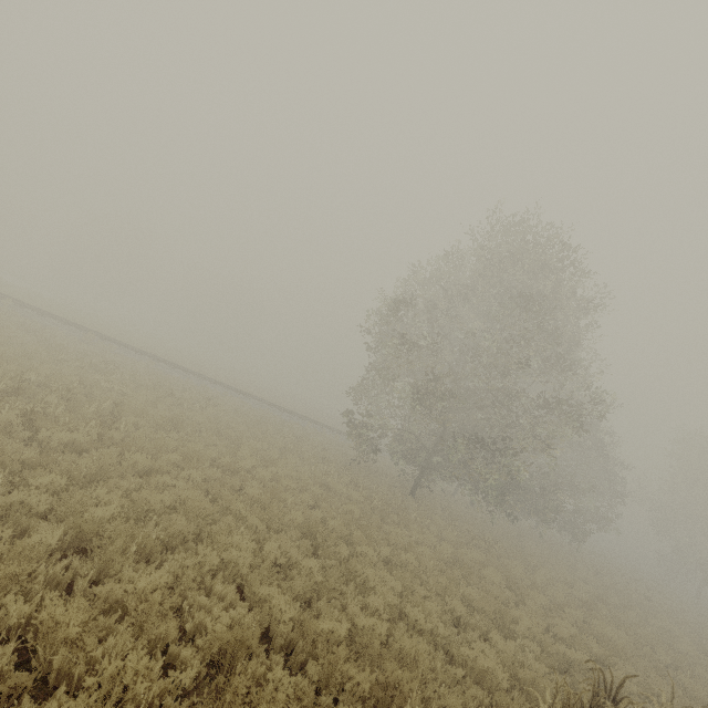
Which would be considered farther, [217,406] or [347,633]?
[217,406]

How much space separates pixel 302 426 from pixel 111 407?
64.0 ft

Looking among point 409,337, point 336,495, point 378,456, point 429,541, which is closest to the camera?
point 429,541

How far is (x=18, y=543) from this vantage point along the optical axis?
4.80 m

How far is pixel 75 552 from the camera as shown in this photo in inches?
235

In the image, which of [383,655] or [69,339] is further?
[69,339]

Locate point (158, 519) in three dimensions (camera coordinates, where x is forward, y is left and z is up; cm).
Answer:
(771, 426, -360)

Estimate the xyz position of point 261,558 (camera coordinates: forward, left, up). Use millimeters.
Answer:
(7727, 2016, -4455)

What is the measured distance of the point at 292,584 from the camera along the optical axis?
706cm

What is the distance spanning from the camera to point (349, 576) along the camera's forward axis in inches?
345

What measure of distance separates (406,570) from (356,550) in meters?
2.07

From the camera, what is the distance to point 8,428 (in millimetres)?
8211

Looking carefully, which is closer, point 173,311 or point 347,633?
point 347,633

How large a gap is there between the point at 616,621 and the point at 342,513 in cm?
1326

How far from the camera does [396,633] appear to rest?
7.17 metres

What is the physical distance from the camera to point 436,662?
691 centimetres

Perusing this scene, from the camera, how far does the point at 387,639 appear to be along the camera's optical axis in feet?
24.0

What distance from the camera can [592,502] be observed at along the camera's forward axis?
25.6 metres

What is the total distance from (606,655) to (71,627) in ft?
44.8

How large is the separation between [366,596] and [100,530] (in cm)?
577

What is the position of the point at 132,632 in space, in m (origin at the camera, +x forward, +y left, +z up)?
(4.77, 2.99, -3.75)

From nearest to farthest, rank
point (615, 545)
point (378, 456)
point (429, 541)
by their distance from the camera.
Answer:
point (429, 541) < point (378, 456) < point (615, 545)
